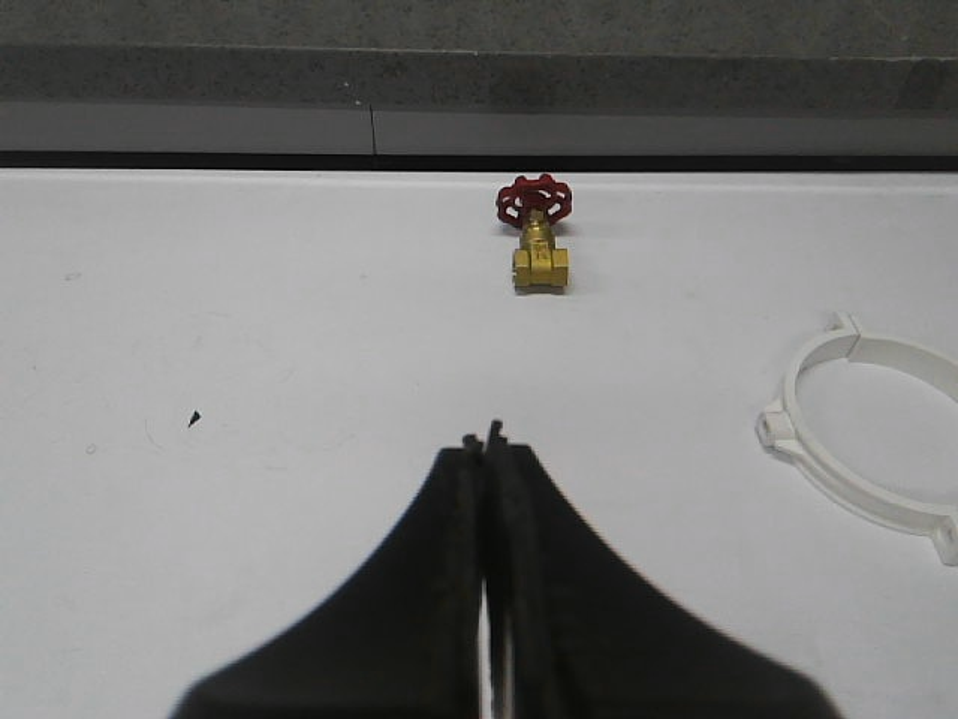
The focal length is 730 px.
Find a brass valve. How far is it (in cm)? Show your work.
Pixel: (533, 205)
Edges: (534, 180), (534, 286)
Size in the image = 286 - 180 = 106 px
Actual size ≈ 7.3 cm
Distance from the camera = focal length · actual size / size in the image = 730 · 7.3 / 106 = 50.3 cm
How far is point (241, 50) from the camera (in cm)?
48.5
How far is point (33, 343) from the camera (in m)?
0.434
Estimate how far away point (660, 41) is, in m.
0.504
